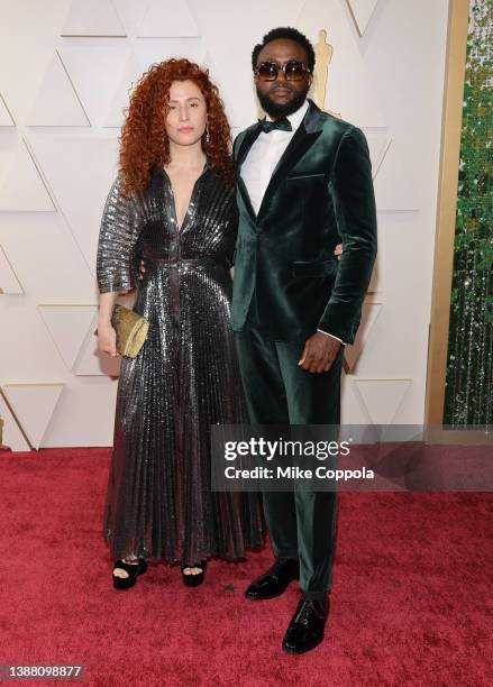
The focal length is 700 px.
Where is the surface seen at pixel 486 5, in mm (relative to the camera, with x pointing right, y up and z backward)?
(1171, 1649, -3393)

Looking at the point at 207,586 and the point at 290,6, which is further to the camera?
the point at 290,6

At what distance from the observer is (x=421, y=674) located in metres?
2.01

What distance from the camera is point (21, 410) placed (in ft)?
12.5

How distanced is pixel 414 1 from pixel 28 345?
8.70 feet

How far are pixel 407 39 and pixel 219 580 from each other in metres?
2.71

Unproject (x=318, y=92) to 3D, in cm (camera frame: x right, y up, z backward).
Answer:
(36, 126, -350)

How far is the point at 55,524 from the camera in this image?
2.95 m

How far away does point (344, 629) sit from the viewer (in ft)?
7.32

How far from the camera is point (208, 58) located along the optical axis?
137 inches

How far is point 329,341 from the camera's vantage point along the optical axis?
1.98 meters

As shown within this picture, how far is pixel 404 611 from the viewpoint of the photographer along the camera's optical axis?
233 centimetres

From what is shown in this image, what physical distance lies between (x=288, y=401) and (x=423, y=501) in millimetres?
1398

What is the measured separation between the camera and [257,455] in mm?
2352

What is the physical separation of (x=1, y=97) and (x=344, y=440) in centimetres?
255

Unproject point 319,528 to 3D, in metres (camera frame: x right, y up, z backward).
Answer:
(0.23, -0.57, -2.15)

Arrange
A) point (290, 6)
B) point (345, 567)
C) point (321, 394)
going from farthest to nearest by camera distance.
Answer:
point (290, 6)
point (345, 567)
point (321, 394)

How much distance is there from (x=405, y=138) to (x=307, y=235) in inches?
72.7

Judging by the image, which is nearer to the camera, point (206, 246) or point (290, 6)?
point (206, 246)

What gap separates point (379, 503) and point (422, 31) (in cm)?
232

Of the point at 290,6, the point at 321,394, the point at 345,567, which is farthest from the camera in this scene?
the point at 290,6

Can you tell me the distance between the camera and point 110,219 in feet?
7.54
